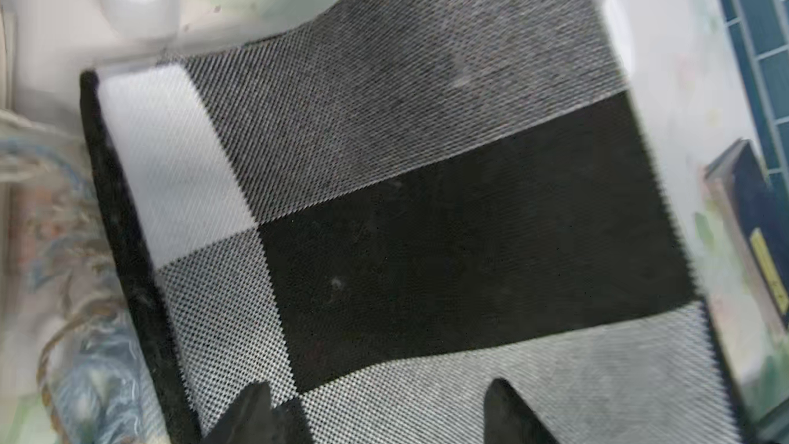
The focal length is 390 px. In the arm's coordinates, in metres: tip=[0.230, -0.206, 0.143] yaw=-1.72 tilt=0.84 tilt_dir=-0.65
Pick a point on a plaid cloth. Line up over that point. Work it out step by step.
Plaid cloth: at (386, 217)
Going straight down, the gripper lands at: (294, 342)
Gap right in the picture ≈ 0.033 m
Gap up in the picture ≈ 0.046 m
Picture right, in the arm's axes = (cos(yaw), sin(yaw)) = (cos(-1.72), sin(-1.72)) = (-0.149, -0.989)
Picture up, in the arm's axes = (-sin(yaw), cos(yaw)) = (0.989, -0.149)
Move = gap right * picture right + gap up * picture up = 0.033 * (-0.149, -0.989) + 0.046 * (0.989, -0.149) = (0.041, -0.039) m
Goal = tip + move = (0.230, -0.206) + (0.041, -0.039) = (0.271, -0.245) m
Distance to move = sqrt(0.041^2 + (-0.039)^2) = 0.057 m
Already lined up (within 0.02 m)? 0.057 >= 0.02, so no
